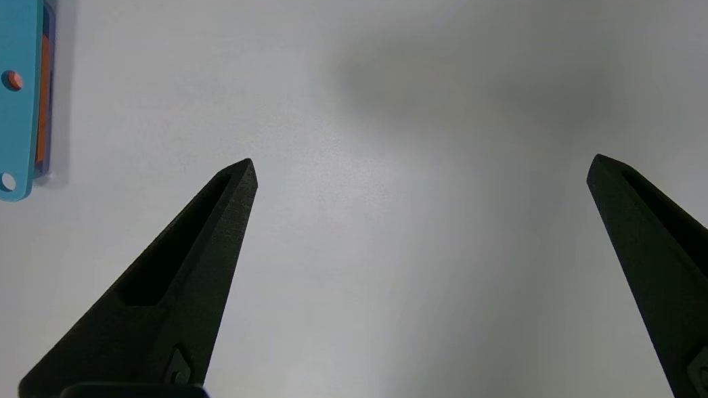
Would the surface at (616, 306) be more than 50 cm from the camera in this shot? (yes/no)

no

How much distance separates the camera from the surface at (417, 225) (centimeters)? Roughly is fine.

Somewhere near 23 cm.

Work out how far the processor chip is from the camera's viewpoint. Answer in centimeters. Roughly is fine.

I can't spot any processor chip.

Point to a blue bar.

(15, 70)

